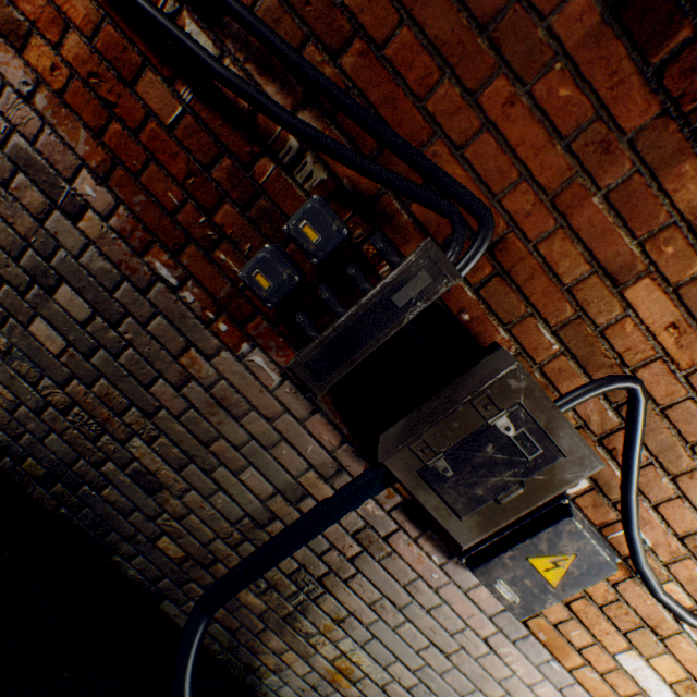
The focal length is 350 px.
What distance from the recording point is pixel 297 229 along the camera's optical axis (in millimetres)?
949

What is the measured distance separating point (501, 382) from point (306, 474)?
2.64ft

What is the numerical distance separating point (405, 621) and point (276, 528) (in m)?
0.68

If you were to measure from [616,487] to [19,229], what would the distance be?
2199 millimetres

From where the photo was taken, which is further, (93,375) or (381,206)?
(93,375)

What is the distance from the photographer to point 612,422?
108cm

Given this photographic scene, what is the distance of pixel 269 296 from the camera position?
1007 mm

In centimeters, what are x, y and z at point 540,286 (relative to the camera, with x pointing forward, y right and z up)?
(99, 55, 17)

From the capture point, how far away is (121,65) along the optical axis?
1008 millimetres

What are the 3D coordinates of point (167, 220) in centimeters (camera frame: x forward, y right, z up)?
(112, -58, 41)

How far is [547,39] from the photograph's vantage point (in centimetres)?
78

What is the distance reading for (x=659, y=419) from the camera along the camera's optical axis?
3.42 ft

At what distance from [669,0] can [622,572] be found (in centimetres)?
163

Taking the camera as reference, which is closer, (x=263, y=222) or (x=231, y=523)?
(x=263, y=222)

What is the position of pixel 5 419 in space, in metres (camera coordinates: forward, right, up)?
(1.44, -1.41, -0.29)

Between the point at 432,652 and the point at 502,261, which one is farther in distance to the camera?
the point at 432,652

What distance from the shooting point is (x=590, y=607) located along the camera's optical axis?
132 cm

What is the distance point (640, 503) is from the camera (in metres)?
1.15

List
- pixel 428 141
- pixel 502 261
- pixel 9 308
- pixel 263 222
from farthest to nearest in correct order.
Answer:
pixel 9 308 > pixel 263 222 > pixel 502 261 > pixel 428 141

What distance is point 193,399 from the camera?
130cm

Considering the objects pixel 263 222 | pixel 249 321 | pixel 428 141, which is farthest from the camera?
pixel 249 321

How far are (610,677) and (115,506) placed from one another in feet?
7.06

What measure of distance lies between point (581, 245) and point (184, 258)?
46.5 inches
